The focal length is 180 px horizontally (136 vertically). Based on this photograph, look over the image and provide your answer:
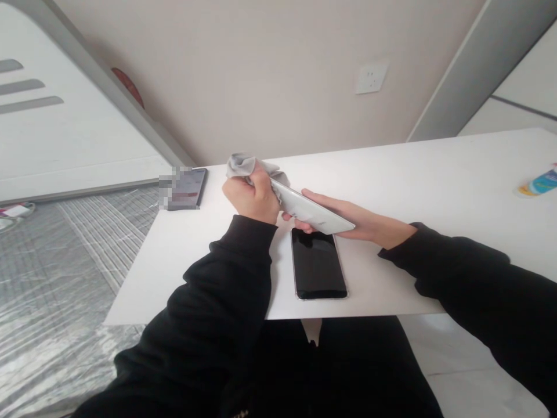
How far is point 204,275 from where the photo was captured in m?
0.221

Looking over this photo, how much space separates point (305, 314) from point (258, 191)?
0.216 m

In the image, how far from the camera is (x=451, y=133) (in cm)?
66.4

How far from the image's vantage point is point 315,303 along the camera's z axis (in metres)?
0.239

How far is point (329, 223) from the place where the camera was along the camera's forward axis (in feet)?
0.789

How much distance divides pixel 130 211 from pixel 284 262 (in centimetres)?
70.2

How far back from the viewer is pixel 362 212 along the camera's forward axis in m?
0.227

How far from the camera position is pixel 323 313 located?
0.228m

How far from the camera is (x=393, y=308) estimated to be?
218mm

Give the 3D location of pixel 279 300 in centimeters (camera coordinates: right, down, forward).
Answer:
(0.2, 16.9, 25.2)

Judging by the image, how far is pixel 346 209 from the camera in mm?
225

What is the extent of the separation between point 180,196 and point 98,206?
23.11 inches

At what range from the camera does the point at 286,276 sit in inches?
10.71

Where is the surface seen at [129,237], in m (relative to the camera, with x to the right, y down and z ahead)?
(-0.484, 0.122, 0.609)

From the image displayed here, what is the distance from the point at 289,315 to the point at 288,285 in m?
0.046

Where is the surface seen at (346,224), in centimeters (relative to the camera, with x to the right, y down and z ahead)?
(8.3, 2.6, 22.4)
